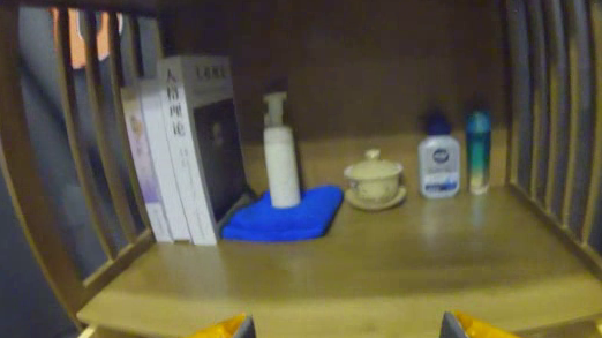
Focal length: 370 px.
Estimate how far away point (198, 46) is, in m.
0.510
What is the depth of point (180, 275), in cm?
37.1
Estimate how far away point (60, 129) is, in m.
0.818
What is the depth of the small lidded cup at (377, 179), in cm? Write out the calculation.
Physical span ≈ 8.1 cm
Endpoints: (345, 179), (404, 179)
Span in the image = 404 - 345 = 59 px
Depth = focal length * physical span / span in the image = 370 * 8.1 / 59 = 50.8 cm
